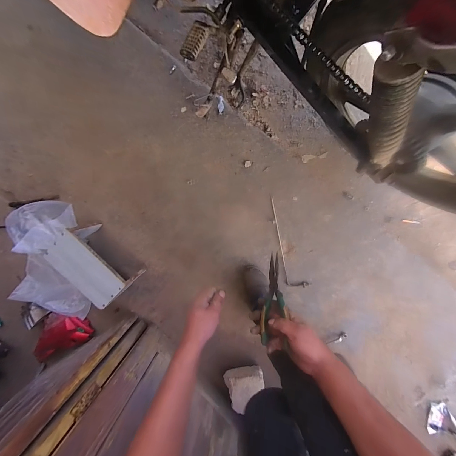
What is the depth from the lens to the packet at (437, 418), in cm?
99.6
